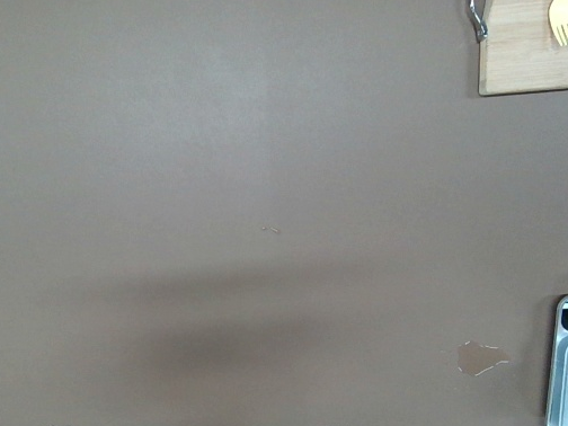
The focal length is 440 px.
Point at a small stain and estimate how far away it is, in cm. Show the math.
Pixel: (479, 357)
Edge pixels: (458, 358), (508, 358)
Apparent size = 508 - 458 = 50 px
Actual size ~ 7.0 cm
Distance = focal length * actual size / apparent size = 440 * 7.0 / 50 = 61.6 cm
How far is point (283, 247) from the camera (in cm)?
55.8
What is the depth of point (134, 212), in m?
0.55
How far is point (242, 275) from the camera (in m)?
0.57
